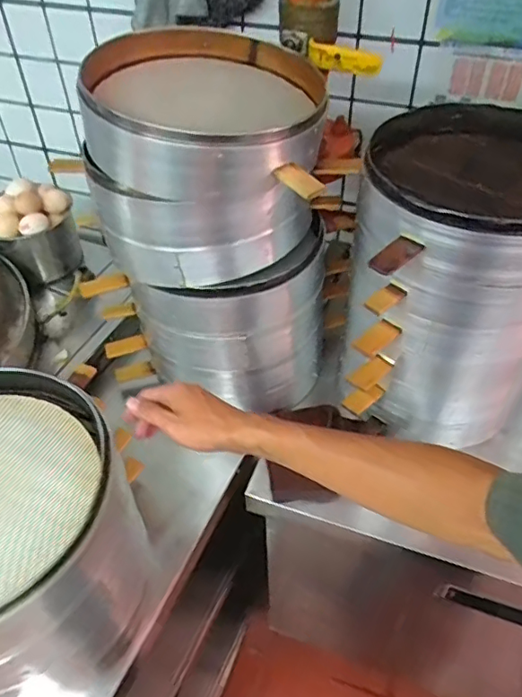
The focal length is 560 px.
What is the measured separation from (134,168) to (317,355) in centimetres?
43.1

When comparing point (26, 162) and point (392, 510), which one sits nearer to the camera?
point (392, 510)

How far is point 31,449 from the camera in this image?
1.931 feet

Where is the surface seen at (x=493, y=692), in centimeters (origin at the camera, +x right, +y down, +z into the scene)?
(46.1, 68.2, 110.4)

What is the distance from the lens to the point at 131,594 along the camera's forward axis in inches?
26.82

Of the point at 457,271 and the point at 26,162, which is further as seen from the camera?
the point at 26,162

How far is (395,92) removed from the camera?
90.0 cm

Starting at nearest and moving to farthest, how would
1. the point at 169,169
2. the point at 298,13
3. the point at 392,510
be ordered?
the point at 392,510, the point at 169,169, the point at 298,13

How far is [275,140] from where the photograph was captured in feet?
1.966

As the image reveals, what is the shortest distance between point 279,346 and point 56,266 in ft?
1.624

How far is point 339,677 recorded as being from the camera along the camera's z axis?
133.2 centimetres

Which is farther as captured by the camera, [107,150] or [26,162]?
[26,162]

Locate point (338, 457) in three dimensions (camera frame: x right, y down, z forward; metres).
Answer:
(0.067, 0.094, 0.479)

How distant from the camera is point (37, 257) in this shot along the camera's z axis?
1.034 m

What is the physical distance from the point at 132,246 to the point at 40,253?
426 millimetres

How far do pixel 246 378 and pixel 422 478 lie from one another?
43.0cm

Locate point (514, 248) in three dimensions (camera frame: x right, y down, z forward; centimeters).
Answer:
(25.9, -10.2, 56.9)

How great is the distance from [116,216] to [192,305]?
0.478 ft

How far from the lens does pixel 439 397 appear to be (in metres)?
0.765

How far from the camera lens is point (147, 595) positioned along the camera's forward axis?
2.396 feet

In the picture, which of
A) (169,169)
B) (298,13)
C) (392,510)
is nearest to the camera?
(392,510)

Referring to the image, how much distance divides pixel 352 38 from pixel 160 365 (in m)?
0.581

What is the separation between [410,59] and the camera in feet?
2.798
